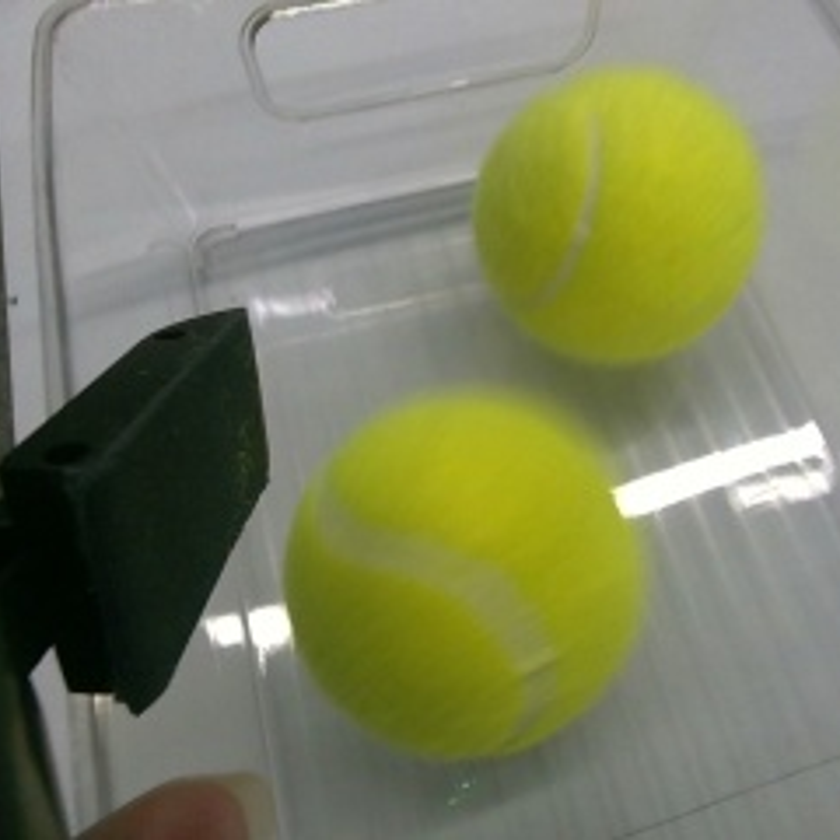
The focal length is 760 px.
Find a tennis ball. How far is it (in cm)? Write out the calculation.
Pixel: (621, 201)
Edges: (619, 71), (619, 362)
Size in the image = 362 - 71 = 291 px
Actual size ≈ 6.2 cm
Distance from the camera = focal length * actual size / size in the image = 760 * 6.2 / 291 = 16.2 cm
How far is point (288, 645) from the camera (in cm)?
17.6
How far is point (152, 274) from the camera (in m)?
0.216
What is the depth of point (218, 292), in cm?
21.4
